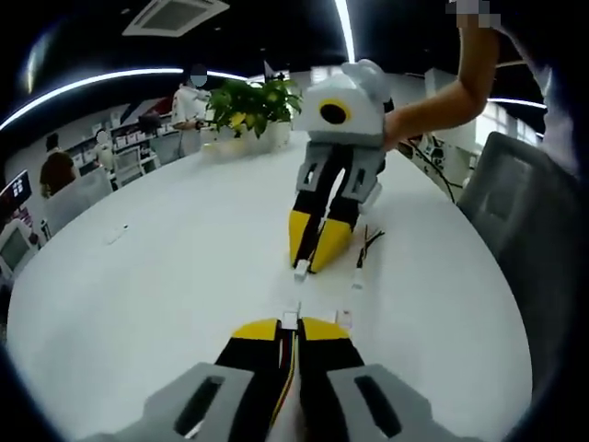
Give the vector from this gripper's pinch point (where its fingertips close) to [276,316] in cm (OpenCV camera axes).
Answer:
(-0.9, 1.4, 0.6)

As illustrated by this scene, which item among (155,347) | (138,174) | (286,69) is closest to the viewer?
(155,347)

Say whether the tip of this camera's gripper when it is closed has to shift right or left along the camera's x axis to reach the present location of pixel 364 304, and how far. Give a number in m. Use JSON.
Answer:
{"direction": "right", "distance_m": 0.057}

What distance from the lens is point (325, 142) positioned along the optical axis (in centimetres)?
18.5

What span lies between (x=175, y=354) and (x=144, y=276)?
11.2cm

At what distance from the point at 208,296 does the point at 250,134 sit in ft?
1.997

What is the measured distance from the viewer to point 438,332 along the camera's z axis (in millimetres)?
96

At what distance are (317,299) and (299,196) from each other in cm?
9.3

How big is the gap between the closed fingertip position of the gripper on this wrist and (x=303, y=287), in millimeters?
30

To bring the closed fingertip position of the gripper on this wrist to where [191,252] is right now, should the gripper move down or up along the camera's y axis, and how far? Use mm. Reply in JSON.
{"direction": "up", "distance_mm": 22}

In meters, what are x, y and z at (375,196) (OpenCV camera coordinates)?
(0.075, -0.028, 0.162)

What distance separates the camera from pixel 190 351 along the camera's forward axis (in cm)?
10.1

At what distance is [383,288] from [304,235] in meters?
0.082

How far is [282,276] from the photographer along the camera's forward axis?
165 mm

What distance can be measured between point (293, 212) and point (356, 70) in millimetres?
153

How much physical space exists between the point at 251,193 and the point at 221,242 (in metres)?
0.148

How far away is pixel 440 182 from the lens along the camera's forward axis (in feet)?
8.096

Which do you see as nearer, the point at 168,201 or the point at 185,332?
the point at 185,332

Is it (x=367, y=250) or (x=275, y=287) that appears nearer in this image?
(x=275, y=287)

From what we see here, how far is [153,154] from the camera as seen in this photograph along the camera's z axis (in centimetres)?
203.9

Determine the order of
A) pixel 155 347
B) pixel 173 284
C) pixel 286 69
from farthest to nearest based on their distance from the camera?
pixel 286 69
pixel 173 284
pixel 155 347

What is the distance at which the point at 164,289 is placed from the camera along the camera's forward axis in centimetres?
15.1

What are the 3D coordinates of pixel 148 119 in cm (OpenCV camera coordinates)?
(-286.4, -214.9, 257.7)

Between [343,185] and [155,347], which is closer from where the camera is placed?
[155,347]

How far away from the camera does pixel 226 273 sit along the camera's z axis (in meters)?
0.171

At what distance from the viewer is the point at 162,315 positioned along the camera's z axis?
0.410 ft

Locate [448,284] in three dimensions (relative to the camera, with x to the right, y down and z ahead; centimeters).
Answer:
(14.4, 5.2, 13.1)
